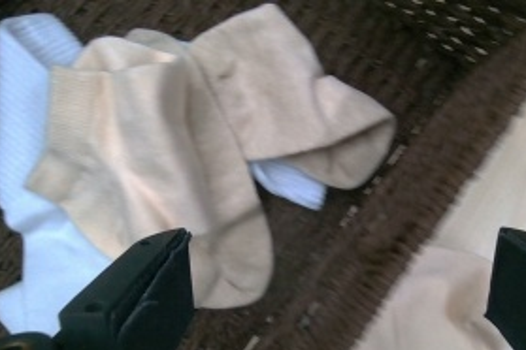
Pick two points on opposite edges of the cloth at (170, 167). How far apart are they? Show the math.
Real size: about 15.7 cm
Opposite edges: (99, 246), (295, 30)
Size in pixels = sqrt((295 - 99)^2 + (246 - 30)^2) = 292 px
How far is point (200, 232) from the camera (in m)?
0.199
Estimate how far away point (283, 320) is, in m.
0.200
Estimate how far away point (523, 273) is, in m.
0.084
